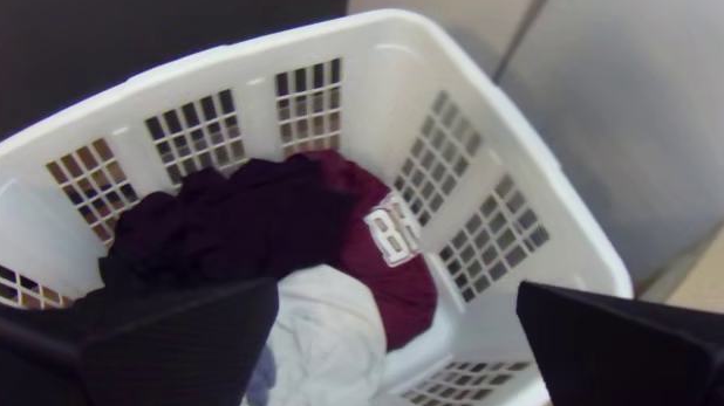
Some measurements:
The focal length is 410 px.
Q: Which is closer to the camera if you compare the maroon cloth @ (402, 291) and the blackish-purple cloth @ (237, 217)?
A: the blackish-purple cloth
